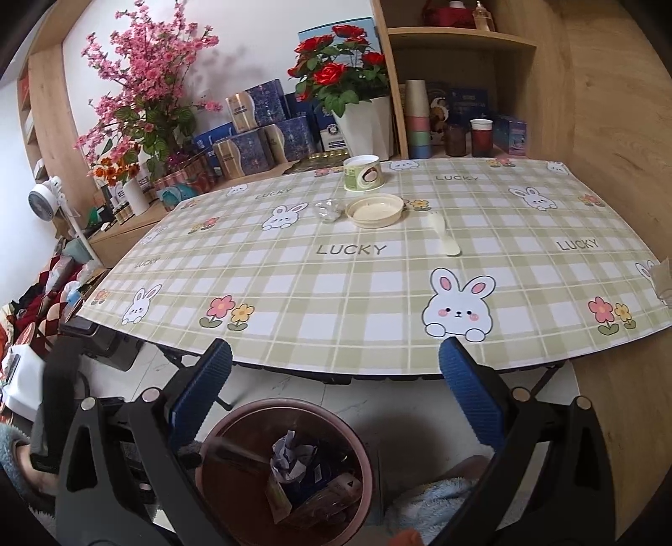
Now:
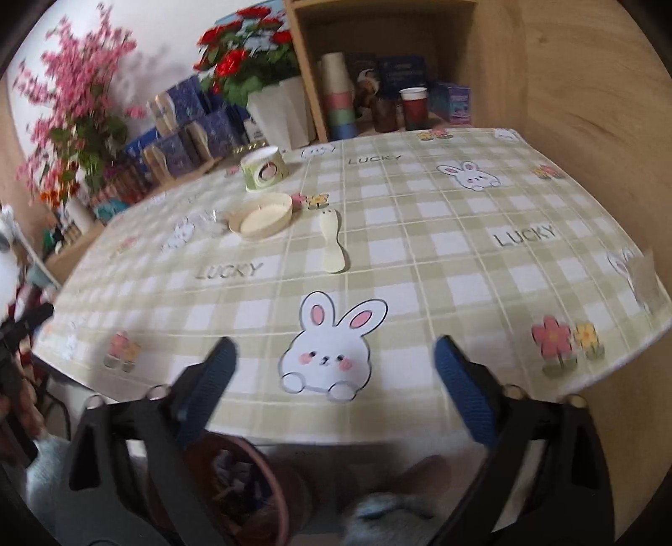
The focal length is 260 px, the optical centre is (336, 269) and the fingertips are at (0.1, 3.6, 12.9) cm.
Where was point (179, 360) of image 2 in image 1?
[312, 317]
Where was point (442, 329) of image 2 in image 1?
[533, 298]
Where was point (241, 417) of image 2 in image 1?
[392, 359]
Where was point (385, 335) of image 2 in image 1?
[497, 299]
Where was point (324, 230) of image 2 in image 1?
[435, 226]
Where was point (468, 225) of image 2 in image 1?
[538, 234]
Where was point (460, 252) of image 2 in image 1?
[536, 251]
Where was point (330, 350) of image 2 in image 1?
[460, 307]
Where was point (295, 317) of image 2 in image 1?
[427, 285]
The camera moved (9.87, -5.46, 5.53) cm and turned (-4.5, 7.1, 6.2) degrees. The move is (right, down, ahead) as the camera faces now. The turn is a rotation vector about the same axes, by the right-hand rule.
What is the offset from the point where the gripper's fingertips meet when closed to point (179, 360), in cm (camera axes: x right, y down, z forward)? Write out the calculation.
Match in image 1: (312, 317)
Lens distortion: too large to triangulate
Depth by eye ≈ 20.5 cm
Right of the camera ≈ -15.2 cm
Down from the camera ≈ 8.8 cm
From the fingertips = (right, down, depth) - fingertips = (-15.2, 8.8, 20.5) - (0.1, 3.6, 12.9) = (-15.3, 5.2, 7.6) cm
Between the fingers? no
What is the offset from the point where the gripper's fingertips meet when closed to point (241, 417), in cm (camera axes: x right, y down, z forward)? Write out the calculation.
Match in image 1: (392, 359)
Lens distortion: too large to triangulate
Depth by eye ≈ 16.0 cm
Right of the camera ≈ -7.1 cm
Down from the camera ≈ 11.0 cm
From the fingertips = (right, down, depth) - fingertips = (-7.1, 11.0, 16.0) - (0.1, 3.6, 12.9) = (-7.2, 7.4, 3.1) cm
Between the fingers? no
